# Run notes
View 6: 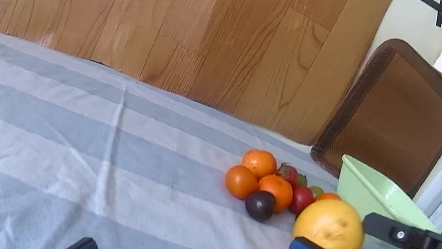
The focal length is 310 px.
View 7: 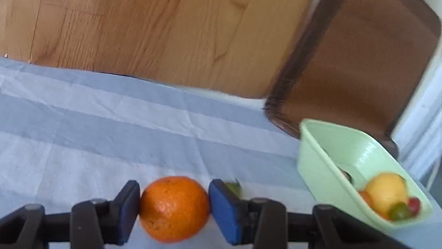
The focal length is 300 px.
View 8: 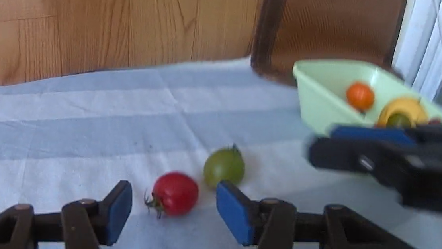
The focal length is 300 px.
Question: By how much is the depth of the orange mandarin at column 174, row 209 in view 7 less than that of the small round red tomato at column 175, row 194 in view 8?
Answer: 4.4 cm

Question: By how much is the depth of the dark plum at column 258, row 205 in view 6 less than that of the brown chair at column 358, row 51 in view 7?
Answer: 16.0 cm

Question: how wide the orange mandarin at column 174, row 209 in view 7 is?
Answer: 3.3 cm

